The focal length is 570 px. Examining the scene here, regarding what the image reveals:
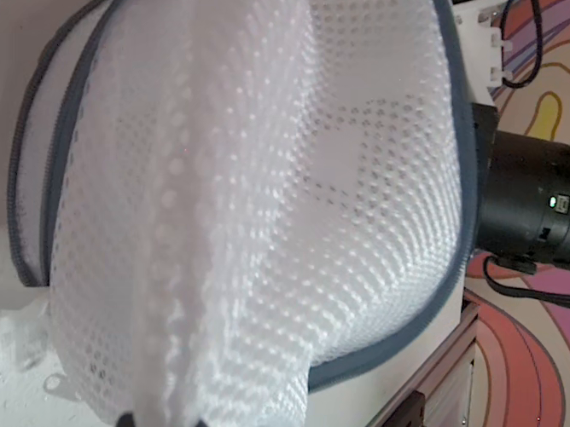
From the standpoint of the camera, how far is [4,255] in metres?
0.194

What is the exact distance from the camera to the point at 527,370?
0.808 metres

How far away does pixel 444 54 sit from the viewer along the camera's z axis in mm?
137

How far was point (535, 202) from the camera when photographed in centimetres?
29.6

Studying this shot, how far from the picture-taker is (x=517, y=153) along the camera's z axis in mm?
295

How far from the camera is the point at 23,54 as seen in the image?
0.181 metres

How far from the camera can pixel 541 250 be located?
1.015 ft

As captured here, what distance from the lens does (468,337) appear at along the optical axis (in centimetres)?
79.6
